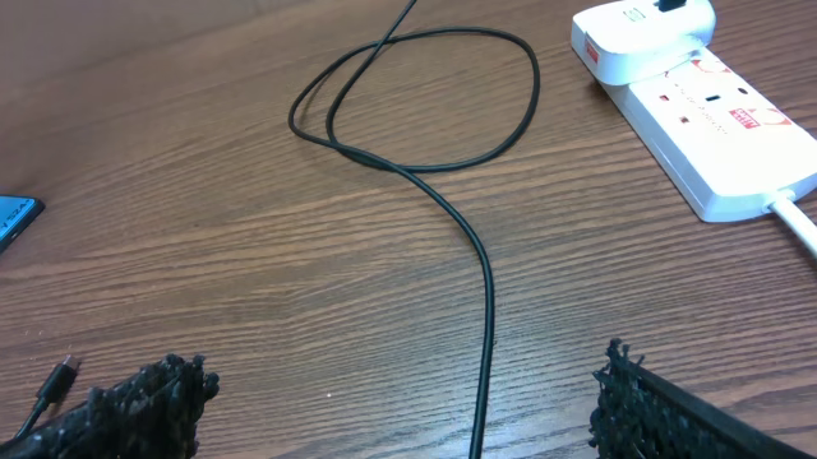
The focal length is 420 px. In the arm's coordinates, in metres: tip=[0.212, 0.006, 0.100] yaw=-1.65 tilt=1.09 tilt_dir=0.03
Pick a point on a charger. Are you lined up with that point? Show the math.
Charger: at (733, 151)
Where the gripper would land if lowered straight down: (459, 456)
Error right in the image ≈ 0.156 m
Error up in the image ≈ 0.133 m
Image right, in the arm's axes = (cos(yaw), sin(yaw)) = (cos(-1.65), sin(-1.65)) = (-0.079, -0.997)
Image up, in the arm's axes = (-sin(yaw), cos(yaw)) = (0.997, -0.079)
Move = error right · image right + error up · image up = 0.156 · (-0.079, -0.997) + 0.133 · (0.997, -0.079) = (0.120, -0.166) m
Target = tip + move = (0.212, 0.006) + (0.120, -0.166) = (0.332, -0.160) m
Length of the move = √(0.120² + (-0.166)²) = 0.205 m
Lined up (within 0.02 m)? 0.205 ≥ 0.02, so no
